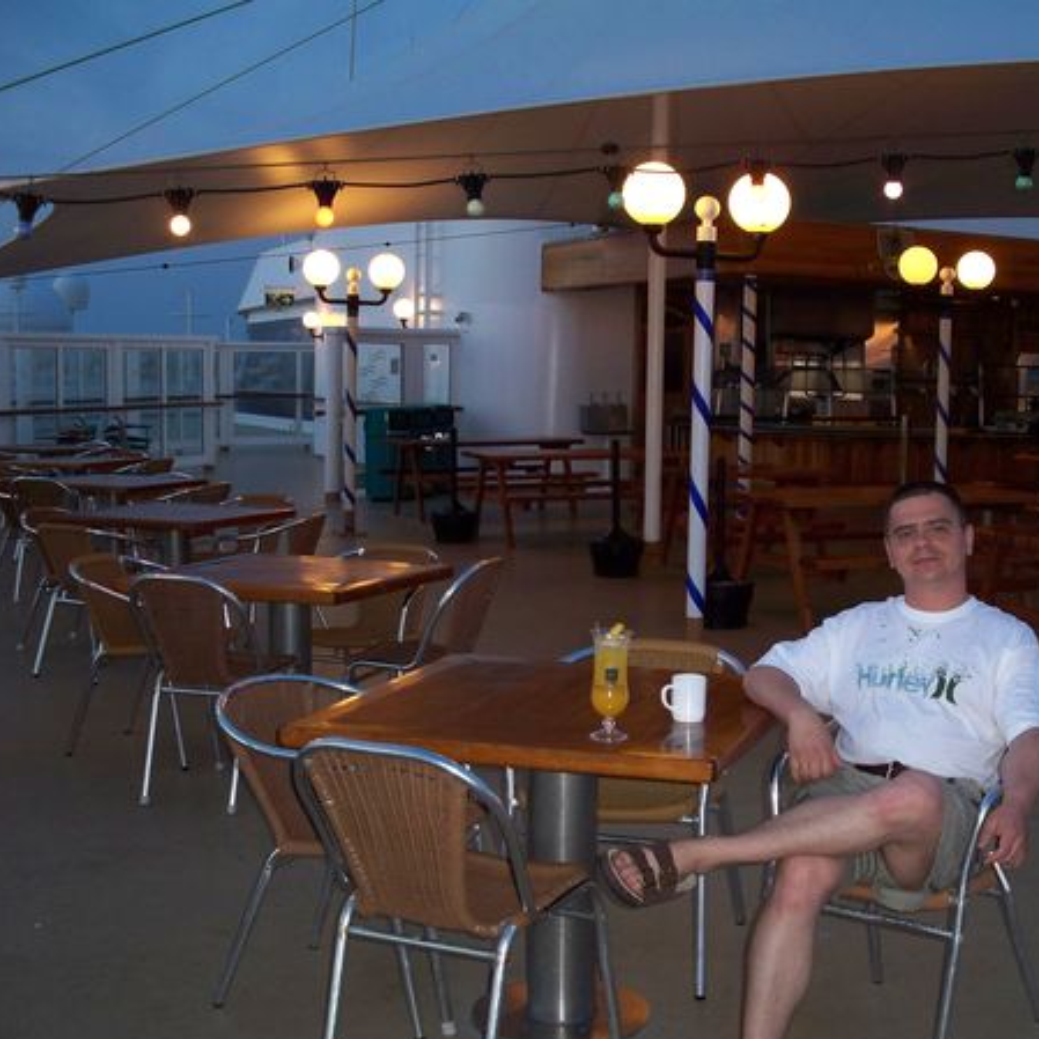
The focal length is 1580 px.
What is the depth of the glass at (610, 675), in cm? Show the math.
Endpoints: (610, 625), (609, 744)
Actual size ≈ 24.1 cm
Size in pixels = √((610 − 609)² + (744 − 625)²) = 119 px
Depth = focal length × actual size ÷ size in pixels = 1580 × 24.1 ÷ 119 = 320.0 cm
